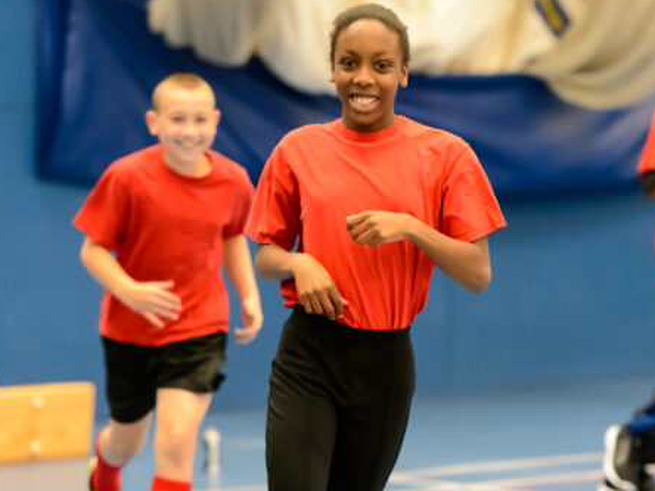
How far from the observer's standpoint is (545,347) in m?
19.1

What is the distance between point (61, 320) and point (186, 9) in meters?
1.90

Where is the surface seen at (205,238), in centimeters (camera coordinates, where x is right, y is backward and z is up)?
(-39, -994, 2)

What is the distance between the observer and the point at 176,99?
9.75m

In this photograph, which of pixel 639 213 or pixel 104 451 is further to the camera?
pixel 639 213

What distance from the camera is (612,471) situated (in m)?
12.7

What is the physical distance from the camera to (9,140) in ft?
53.8

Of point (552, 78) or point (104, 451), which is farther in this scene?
point (552, 78)

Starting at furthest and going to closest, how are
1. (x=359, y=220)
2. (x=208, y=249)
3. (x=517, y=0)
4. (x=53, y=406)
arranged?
(x=517, y=0) > (x=53, y=406) > (x=208, y=249) > (x=359, y=220)

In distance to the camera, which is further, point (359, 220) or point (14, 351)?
point (14, 351)

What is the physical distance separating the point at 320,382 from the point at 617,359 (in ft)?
41.1

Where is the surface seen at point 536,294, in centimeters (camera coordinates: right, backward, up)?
(127, -1892, -30)

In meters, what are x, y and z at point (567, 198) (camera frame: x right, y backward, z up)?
(1.47, -19.01, 0.29)

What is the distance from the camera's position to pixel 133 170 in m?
9.90

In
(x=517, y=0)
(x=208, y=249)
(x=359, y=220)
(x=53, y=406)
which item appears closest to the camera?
(x=359, y=220)

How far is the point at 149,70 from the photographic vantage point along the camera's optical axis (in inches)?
656

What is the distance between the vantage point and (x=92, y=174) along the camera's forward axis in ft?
54.0

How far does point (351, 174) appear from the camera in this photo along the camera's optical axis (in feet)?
23.4

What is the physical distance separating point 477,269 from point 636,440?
573 centimetres

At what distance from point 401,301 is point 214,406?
1038cm

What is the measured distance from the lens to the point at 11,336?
16.5m

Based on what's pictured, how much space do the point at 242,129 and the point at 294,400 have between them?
990 centimetres

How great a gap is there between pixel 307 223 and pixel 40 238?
9.58 meters
